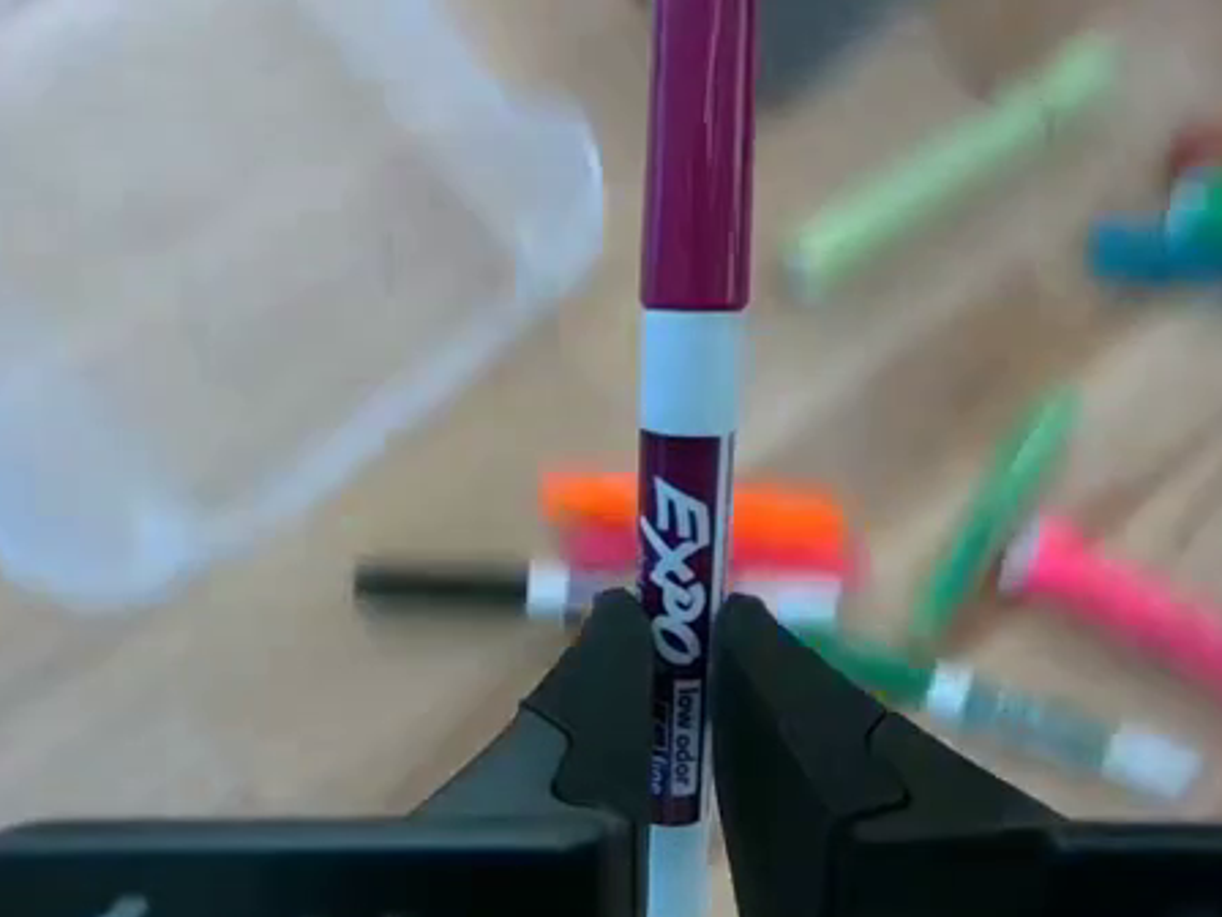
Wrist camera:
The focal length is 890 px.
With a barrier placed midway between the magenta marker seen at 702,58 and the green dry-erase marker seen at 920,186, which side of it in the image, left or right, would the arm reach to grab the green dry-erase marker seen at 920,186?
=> right
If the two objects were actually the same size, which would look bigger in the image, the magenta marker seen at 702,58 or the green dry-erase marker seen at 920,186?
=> the magenta marker
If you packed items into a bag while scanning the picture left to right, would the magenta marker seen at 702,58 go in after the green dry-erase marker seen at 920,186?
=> no
